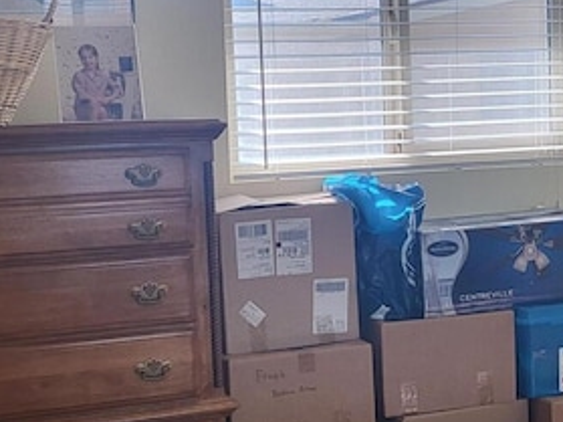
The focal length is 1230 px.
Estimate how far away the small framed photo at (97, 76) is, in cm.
341.0
